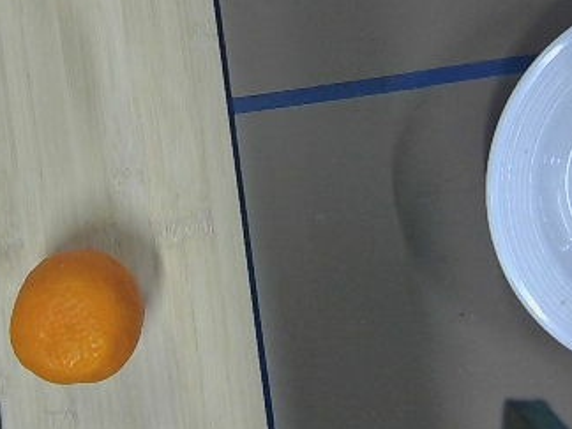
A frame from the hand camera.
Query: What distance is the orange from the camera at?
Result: 421 millimeters
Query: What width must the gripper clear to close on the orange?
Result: 70 millimeters
